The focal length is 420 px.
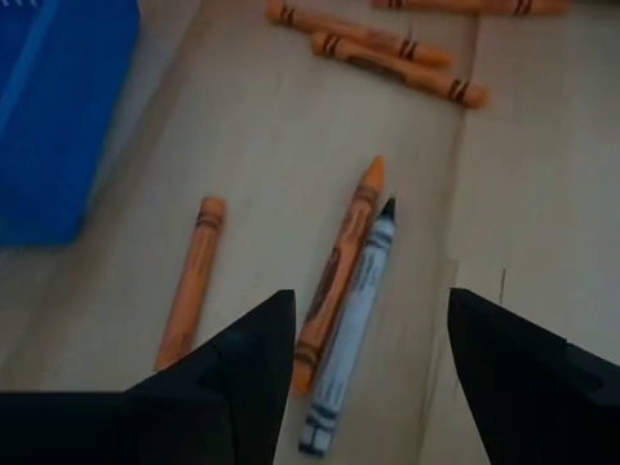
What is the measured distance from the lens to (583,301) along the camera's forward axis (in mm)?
137

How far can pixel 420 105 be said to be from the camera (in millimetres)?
178

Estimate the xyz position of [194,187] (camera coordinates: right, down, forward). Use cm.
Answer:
(-4.5, -1.8, 16.8)

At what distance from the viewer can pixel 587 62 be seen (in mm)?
181

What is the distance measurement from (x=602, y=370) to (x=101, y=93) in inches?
7.35

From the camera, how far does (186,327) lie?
141 mm

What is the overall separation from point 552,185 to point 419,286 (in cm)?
6.8

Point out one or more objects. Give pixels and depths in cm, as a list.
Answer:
- blue basket (7,118): 11.5 cm

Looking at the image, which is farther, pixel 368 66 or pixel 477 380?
pixel 368 66

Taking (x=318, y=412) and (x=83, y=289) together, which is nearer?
(x=318, y=412)

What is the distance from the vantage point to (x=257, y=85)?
189mm

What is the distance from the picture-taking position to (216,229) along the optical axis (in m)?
0.16

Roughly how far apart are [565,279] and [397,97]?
0.10m

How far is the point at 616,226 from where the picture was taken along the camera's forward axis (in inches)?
5.81

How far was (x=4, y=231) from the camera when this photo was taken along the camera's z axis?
13.9cm

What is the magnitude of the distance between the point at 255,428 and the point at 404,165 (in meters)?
0.12

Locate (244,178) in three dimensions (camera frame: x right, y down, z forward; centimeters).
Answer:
(-2.6, -2.1, 16.8)

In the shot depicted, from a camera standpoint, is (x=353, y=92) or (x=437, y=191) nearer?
(x=437, y=191)
